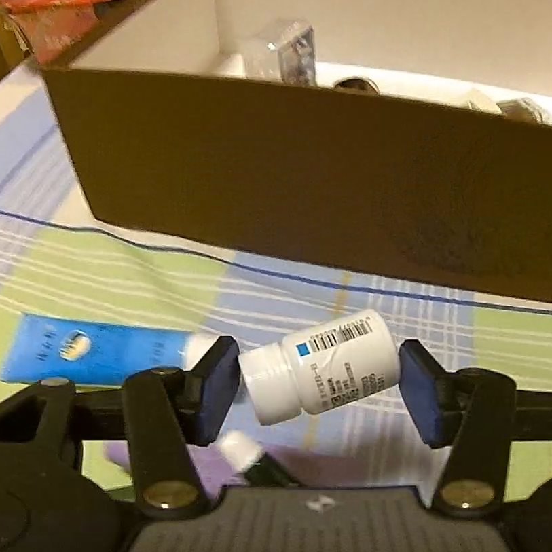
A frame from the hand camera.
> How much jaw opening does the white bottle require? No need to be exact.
About 25 millimetres.
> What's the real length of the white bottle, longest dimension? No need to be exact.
About 46 millimetres.
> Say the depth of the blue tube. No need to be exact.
About 235 millimetres.
